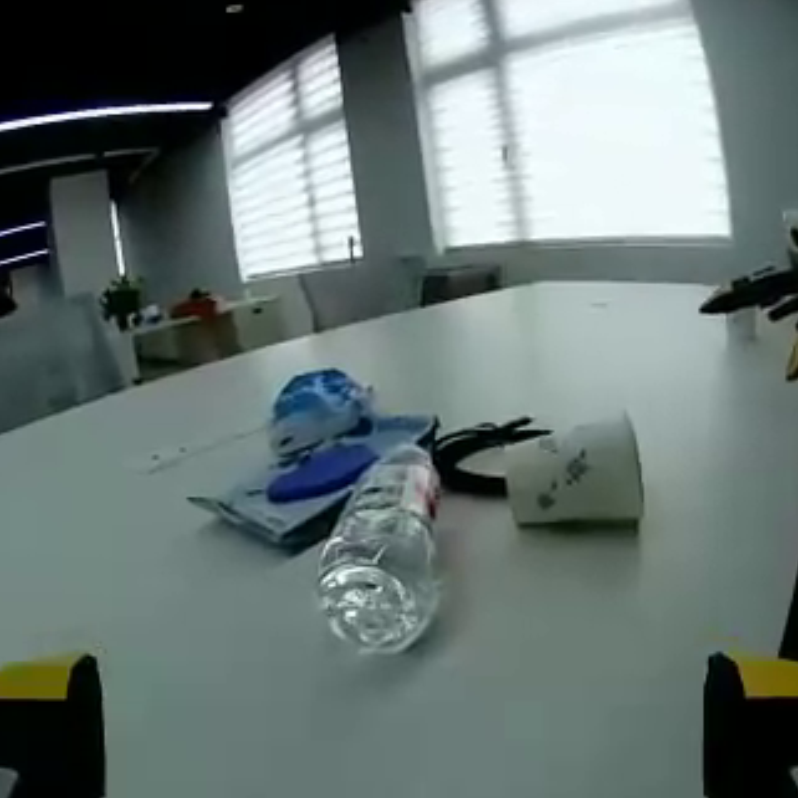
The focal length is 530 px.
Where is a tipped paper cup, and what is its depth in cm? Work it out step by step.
Location: (575, 473)
Endpoints: (572, 425), (575, 522)
Apparent size = sqrt((575 - 572)**2 + (522 - 425)**2) = 97 px
True size ~ 6.1 cm
Depth = focal length * true size / apparent size = 530 * 6.1 / 97 = 33.3 cm
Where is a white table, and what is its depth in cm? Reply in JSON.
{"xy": [252, 781], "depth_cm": 17.9}
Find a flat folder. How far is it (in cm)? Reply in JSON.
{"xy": [282, 498], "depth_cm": 40.2}
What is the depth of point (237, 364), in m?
1.128
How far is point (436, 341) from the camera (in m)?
1.053
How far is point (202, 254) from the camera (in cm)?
500.9
